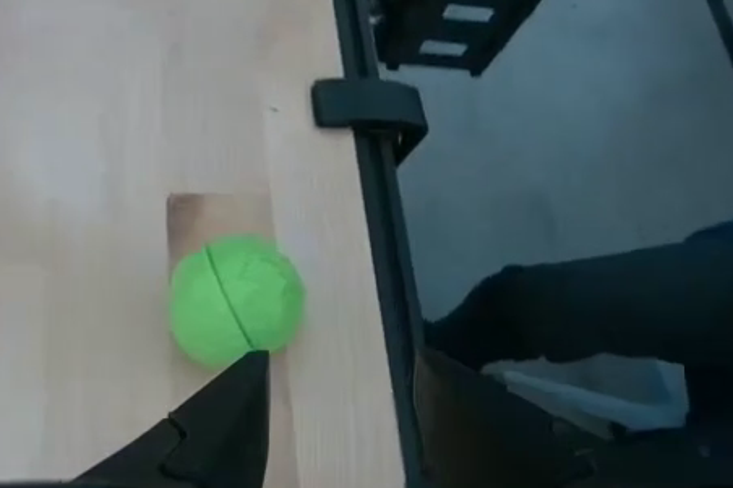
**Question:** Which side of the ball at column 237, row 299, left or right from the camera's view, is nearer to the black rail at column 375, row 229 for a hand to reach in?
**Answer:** right

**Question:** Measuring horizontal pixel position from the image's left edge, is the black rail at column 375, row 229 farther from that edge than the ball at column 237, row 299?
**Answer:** yes

